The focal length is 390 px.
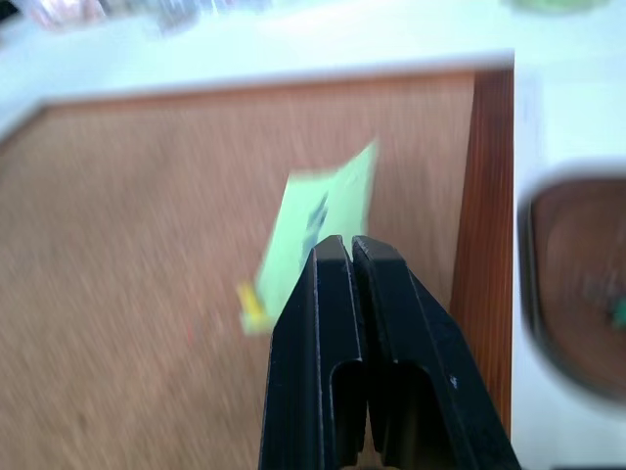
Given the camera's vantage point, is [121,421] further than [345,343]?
Yes

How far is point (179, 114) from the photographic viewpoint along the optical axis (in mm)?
284

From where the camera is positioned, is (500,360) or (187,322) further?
(187,322)

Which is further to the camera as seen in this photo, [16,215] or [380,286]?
[16,215]

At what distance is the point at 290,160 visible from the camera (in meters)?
0.211

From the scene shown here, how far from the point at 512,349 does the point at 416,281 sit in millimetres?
67

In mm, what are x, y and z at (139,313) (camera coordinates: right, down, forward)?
(-73, 34, 167)

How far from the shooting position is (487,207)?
0.155 meters

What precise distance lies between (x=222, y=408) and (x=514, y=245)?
0.119 metres

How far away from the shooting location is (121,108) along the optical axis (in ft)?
1.046

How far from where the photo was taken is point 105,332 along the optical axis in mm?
165

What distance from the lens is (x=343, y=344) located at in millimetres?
62

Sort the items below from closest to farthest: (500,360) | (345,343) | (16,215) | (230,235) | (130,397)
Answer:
1. (345,343)
2. (500,360)
3. (130,397)
4. (230,235)
5. (16,215)

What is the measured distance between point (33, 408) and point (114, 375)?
0.111 feet

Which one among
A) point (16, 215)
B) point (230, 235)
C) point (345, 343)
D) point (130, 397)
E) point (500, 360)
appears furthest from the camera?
point (16, 215)

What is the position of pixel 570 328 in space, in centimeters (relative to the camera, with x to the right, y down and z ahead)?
(8.1, 2.9, 11.8)

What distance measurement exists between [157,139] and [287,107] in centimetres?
9.4

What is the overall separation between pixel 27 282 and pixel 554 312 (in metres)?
0.238

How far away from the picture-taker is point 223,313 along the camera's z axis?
0.155 metres

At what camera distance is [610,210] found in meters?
0.138

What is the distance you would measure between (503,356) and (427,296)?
65 millimetres

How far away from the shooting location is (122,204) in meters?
0.225

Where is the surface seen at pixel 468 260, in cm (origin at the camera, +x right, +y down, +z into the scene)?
(5.9, 1.0, 14.1)
